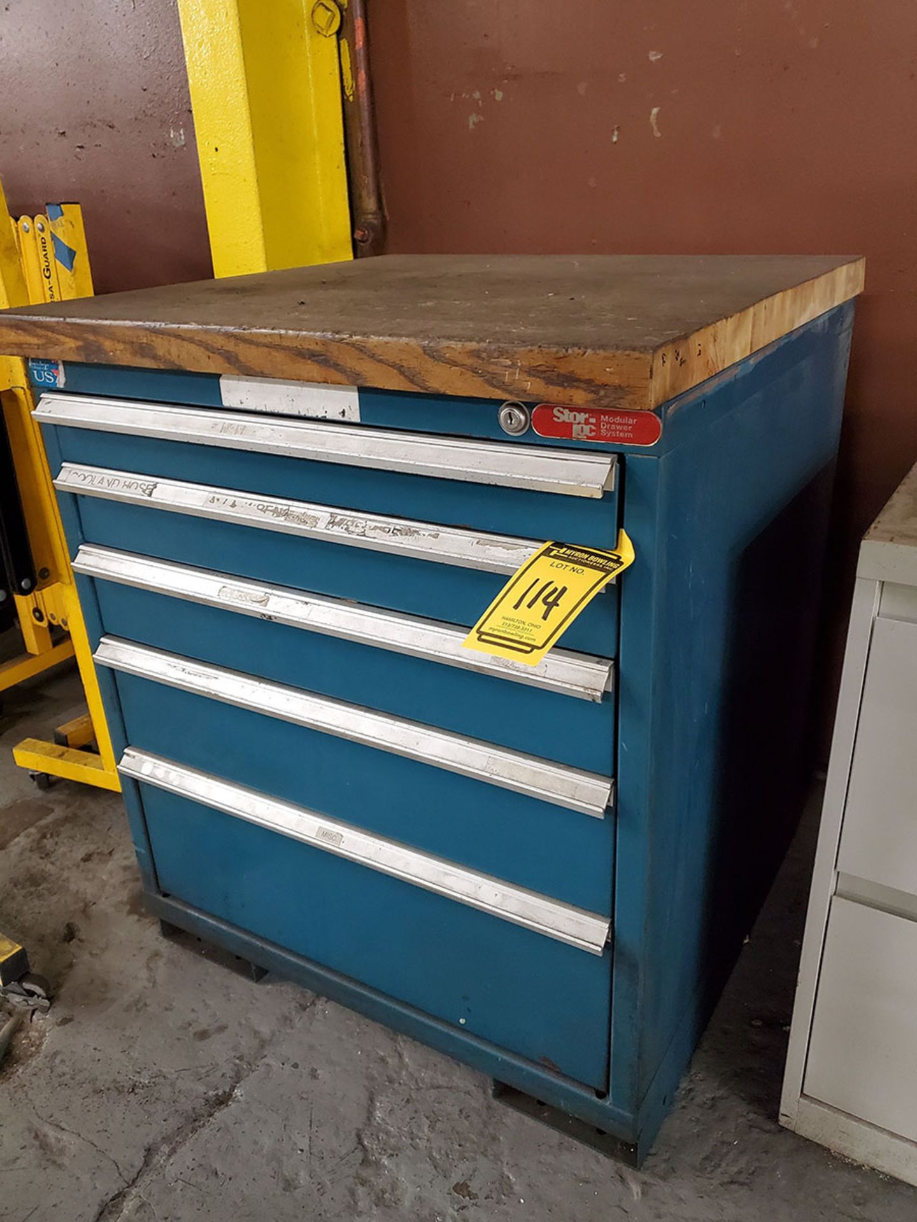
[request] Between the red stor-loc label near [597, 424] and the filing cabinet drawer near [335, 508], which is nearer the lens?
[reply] red stor-loc label
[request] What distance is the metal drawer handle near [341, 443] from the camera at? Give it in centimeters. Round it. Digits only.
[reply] 121
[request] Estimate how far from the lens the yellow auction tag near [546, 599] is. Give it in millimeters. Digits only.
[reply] 1065
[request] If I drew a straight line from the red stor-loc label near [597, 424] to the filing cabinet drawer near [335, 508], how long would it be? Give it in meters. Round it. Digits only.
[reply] 0.31
